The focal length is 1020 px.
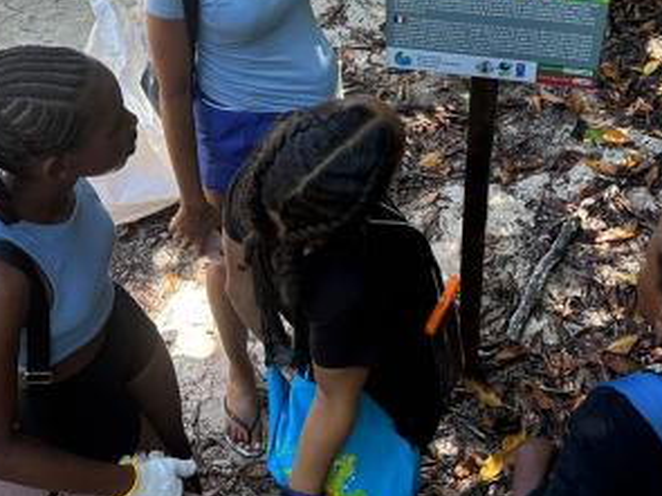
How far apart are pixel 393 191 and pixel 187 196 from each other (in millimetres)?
1273

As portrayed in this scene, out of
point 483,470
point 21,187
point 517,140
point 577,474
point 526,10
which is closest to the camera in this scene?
point 577,474

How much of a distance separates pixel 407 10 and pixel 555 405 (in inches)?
53.8

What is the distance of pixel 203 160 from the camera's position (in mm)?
2837

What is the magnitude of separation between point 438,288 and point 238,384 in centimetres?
118

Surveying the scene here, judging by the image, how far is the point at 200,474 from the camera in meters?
3.11

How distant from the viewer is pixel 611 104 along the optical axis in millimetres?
4077

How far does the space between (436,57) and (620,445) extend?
1169 millimetres

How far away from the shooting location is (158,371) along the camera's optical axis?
2.65 m

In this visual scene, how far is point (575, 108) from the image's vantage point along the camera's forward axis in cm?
407

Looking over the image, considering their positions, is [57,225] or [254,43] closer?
[57,225]

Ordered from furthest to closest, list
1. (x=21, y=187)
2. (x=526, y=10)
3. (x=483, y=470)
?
(x=483, y=470)
(x=526, y=10)
(x=21, y=187)

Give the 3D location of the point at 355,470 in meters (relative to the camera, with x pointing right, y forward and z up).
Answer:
(0.05, 2.12, -0.45)

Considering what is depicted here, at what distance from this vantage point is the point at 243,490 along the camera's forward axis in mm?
3058

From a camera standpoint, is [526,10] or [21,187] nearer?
[21,187]

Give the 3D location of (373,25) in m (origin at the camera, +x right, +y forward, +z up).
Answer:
(0.20, 4.63, 1.03)

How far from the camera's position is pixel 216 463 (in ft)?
10.3

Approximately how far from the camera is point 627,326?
3.31 m

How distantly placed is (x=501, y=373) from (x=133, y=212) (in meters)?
1.47

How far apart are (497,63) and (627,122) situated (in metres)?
1.79

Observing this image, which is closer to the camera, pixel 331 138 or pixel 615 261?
pixel 331 138

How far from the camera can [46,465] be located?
2050 mm

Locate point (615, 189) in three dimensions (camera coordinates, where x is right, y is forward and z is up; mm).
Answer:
(1051, 3736, 217)
